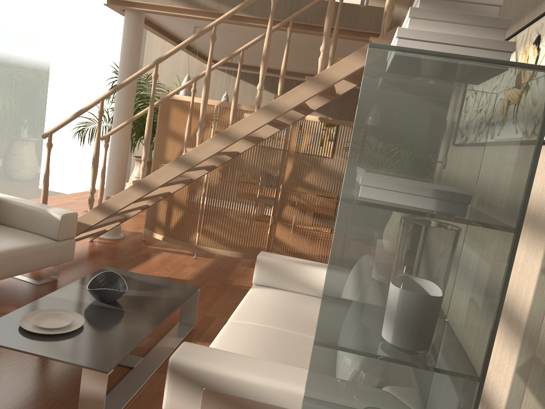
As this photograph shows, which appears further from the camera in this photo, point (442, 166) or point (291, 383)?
point (291, 383)

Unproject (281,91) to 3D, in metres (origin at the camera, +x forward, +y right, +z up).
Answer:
(4.44, 0.08, 1.06)

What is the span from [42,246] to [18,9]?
12.2 ft

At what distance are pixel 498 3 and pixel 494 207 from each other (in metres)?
0.42

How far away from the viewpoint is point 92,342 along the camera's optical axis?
7.30 feet

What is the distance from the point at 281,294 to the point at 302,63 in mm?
4644

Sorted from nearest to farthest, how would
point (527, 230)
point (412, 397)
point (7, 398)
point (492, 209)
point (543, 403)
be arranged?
point (492, 209), point (412, 397), point (543, 403), point (527, 230), point (7, 398)

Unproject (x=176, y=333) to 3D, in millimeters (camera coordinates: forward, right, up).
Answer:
(3106, -629, -849)

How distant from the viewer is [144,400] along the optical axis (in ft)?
7.70

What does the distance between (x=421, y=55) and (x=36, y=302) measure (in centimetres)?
241

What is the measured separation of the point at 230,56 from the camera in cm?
448

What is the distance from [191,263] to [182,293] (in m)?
1.72

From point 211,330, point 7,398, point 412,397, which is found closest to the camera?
point 412,397

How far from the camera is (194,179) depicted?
4664 millimetres

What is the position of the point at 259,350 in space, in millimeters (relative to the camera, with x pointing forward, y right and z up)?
(2206, -61, -680)

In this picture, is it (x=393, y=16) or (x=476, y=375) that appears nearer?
(x=476, y=375)

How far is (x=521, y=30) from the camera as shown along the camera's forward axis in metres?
1.97

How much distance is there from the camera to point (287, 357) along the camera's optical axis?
2175 millimetres

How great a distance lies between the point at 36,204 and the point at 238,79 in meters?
2.09

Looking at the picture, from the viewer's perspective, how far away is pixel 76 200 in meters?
6.91

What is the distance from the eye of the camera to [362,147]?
3.15 feet

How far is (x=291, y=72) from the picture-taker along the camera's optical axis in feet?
25.6

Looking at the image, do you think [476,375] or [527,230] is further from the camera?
[527,230]
